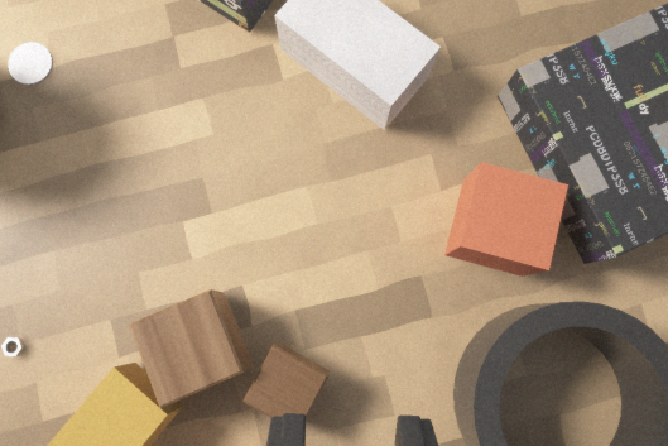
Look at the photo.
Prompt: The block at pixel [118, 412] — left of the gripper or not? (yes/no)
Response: yes

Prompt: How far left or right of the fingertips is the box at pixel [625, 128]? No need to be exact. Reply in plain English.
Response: To line the gripper up with the box at pixel [625, 128], it needs to move 14 centimeters right.

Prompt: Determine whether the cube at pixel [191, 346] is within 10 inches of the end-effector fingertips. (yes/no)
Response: yes

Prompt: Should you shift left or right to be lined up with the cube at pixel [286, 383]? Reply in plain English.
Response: Compared with the jaws, the cube at pixel [286, 383] is off to the left.

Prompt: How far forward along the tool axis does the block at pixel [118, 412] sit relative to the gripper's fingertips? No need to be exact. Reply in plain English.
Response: The forward distance from the fingertips along the gripper's pointing direction to the block at pixel [118, 412] is 12 centimeters.

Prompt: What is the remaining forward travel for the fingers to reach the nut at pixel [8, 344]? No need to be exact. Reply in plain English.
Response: In the gripper's forward direction, the gap from the tips to the nut at pixel [8, 344] measures 16 centimeters.

